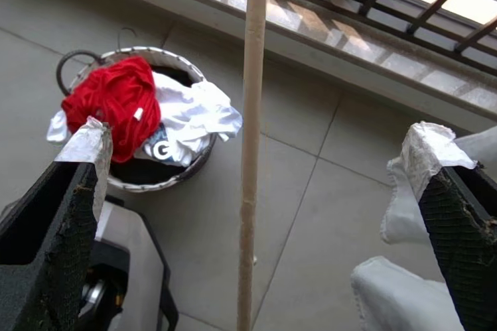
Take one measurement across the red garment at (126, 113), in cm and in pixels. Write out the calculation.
Real span ≈ 20.1 cm
Edge pixels: (88, 75), (149, 136)
Span in the image = √((149 - 88)² + (136 - 75)²) = 86 px
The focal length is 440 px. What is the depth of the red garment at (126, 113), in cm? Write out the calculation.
Depth = focal length · real span / span in the image = 440 · 20.1 / 86 = 102.8 cm
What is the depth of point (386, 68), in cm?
113.0
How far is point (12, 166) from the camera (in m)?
1.434
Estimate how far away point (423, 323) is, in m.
0.597
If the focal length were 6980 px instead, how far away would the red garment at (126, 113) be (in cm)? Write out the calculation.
Depth = focal length · real span / span in the image = 6980 · 20.1 / 86 = 1631.4 cm
